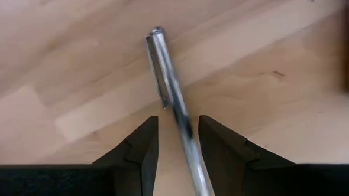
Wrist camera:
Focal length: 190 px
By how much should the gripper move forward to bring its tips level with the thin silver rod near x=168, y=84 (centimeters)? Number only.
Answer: 0.5
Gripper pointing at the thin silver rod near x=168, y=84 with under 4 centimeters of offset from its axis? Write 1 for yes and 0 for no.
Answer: 1
